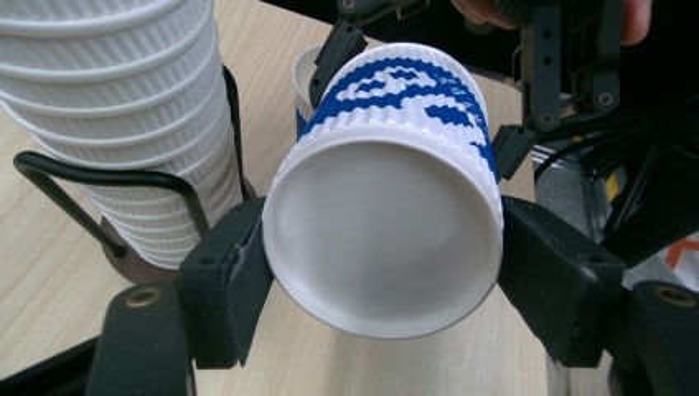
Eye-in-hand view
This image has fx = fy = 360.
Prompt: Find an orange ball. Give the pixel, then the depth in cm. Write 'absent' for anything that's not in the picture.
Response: absent

Prompt: Can the camera see the cup right now? Yes or no?
Response: yes

